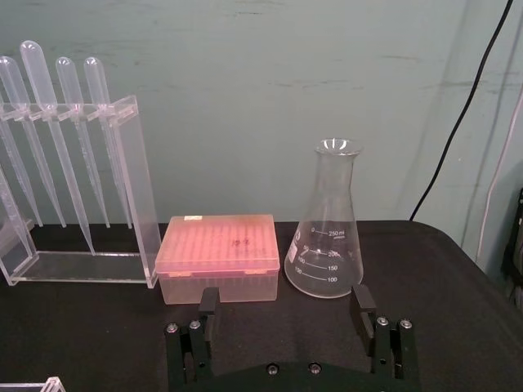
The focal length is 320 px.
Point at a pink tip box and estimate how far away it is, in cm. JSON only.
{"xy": [218, 256], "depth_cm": 31.2}
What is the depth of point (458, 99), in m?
0.683
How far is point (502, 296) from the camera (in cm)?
33.3
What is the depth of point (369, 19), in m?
0.599
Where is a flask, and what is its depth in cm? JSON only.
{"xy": [327, 233], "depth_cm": 31.2}
